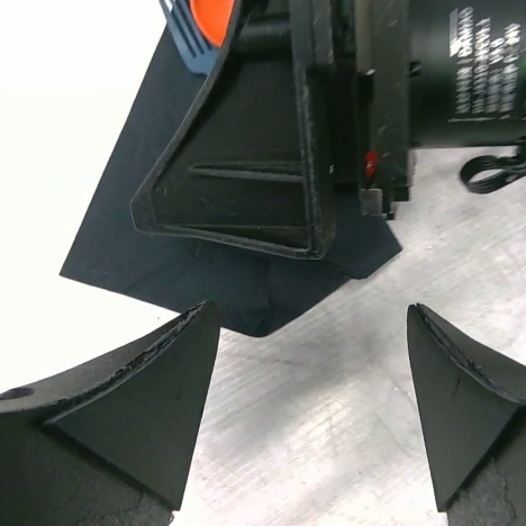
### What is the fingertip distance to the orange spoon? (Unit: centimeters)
18.3

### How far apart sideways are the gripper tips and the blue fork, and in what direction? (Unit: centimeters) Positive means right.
-7.0

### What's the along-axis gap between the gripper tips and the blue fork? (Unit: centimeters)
16.0

